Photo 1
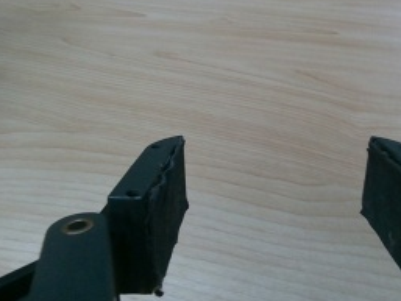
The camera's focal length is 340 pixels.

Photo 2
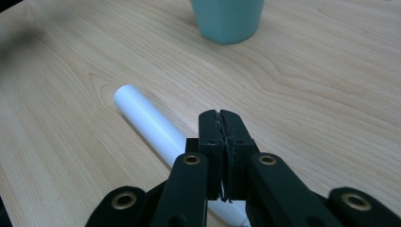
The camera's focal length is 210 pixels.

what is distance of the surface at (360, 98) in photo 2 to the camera 17.3 centimetres
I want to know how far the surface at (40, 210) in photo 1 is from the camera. 20.1 centimetres
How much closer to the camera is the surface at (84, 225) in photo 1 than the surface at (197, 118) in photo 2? 11.5 centimetres
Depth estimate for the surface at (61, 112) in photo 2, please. 21.5 centimetres
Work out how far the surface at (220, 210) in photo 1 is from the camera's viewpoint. 18.2 centimetres
